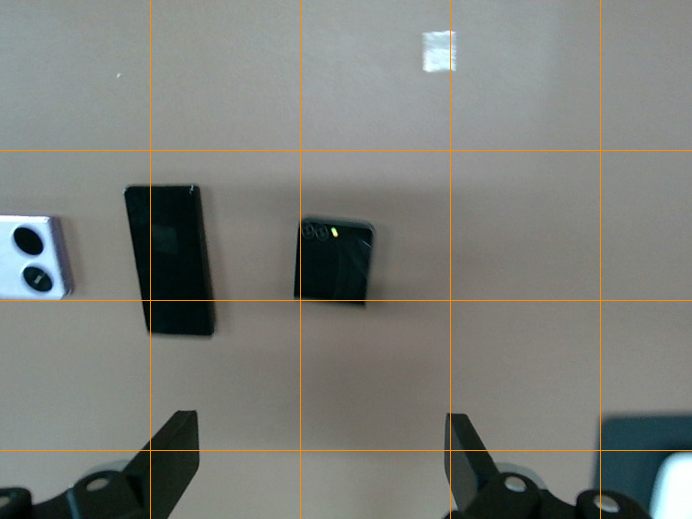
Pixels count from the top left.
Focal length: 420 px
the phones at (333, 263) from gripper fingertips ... 0.240 m
